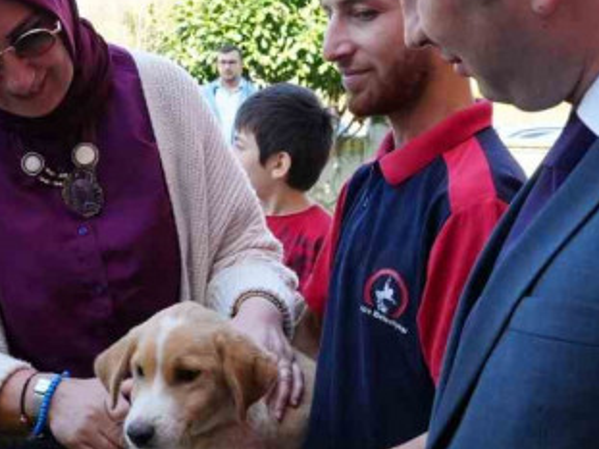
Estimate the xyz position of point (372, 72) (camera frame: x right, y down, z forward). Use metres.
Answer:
(0.17, -0.35, 2.46)

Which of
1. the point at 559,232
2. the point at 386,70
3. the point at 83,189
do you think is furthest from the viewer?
the point at 83,189

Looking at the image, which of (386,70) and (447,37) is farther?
(386,70)

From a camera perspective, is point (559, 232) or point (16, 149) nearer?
point (559, 232)

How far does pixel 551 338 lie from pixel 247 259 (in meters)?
1.96

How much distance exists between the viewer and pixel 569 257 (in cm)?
125

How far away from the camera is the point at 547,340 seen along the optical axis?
122 centimetres

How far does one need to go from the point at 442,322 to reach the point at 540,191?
58 centimetres

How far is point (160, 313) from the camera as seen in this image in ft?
9.08

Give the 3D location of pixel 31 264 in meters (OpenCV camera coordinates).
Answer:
(-0.72, 0.11, 2.82)

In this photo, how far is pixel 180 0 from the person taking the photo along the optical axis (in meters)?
15.8

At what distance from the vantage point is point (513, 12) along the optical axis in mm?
1421

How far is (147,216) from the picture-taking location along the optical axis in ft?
9.55

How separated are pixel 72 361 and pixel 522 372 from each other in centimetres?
193

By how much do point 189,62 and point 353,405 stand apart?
13446mm

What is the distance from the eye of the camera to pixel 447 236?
212 centimetres

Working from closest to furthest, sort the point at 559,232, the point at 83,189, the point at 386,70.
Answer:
the point at 559,232, the point at 386,70, the point at 83,189

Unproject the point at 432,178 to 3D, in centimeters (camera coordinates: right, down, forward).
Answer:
(29, -10, 232)

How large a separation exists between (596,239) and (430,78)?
129 centimetres

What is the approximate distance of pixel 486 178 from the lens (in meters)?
2.18

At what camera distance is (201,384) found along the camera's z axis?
102 inches

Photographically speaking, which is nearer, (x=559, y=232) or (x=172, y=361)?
(x=559, y=232)

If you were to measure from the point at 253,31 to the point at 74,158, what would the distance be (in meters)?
11.9
